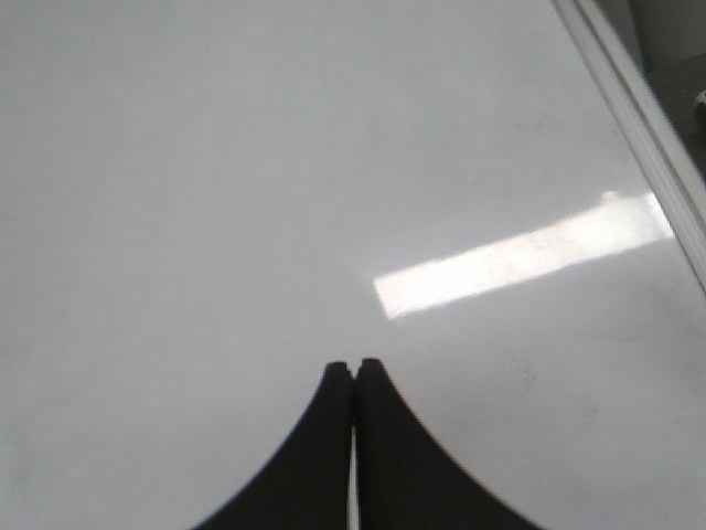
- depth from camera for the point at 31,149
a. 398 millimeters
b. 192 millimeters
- a
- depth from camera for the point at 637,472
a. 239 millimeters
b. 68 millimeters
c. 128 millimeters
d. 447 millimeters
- a
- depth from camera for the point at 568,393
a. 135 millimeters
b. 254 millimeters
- b
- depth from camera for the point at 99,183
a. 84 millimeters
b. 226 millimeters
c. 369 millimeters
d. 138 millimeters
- c
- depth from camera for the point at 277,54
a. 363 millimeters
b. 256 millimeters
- a
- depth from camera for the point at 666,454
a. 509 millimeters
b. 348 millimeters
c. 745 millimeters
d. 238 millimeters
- d
